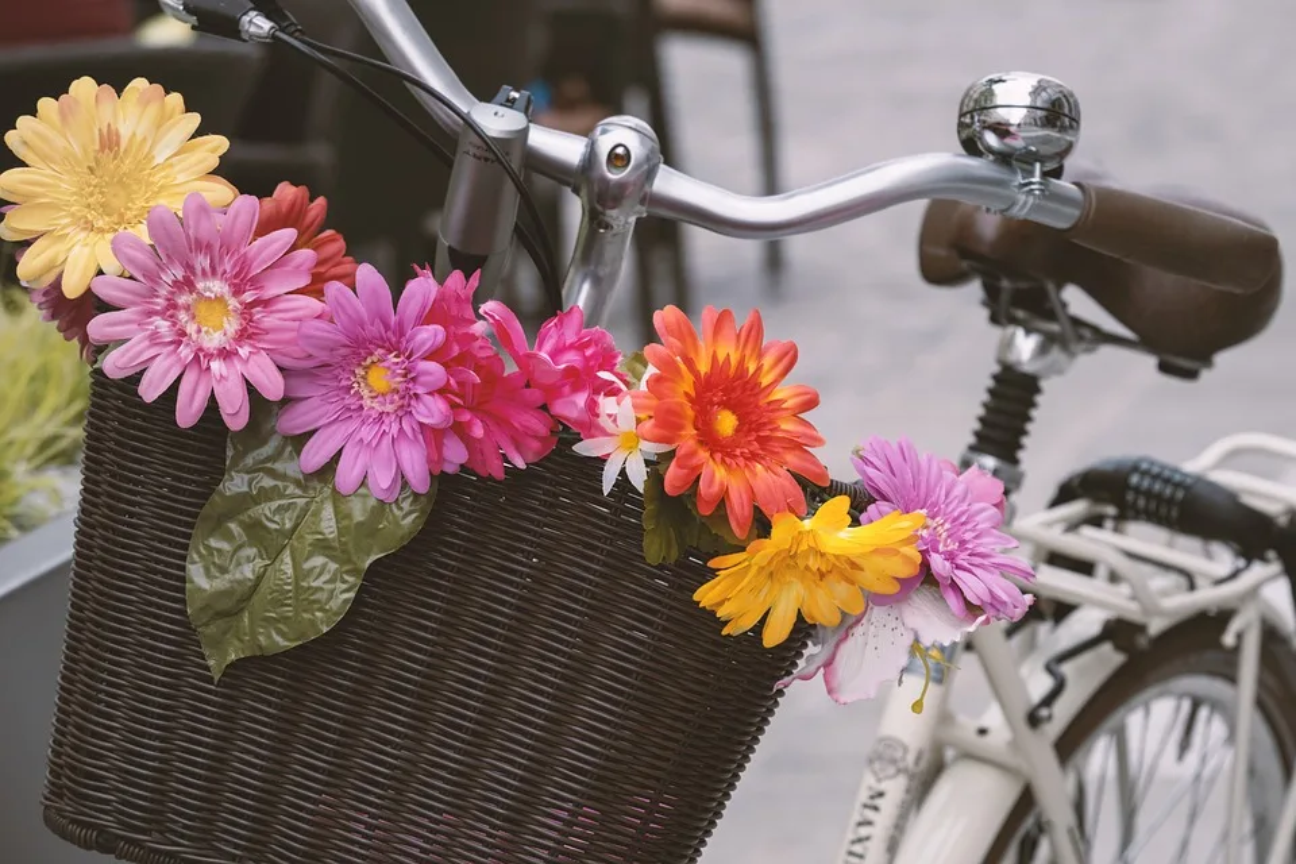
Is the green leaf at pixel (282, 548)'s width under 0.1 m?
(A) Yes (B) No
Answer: A
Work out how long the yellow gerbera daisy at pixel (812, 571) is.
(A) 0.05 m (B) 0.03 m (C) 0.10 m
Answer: C
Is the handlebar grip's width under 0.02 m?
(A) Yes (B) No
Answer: B
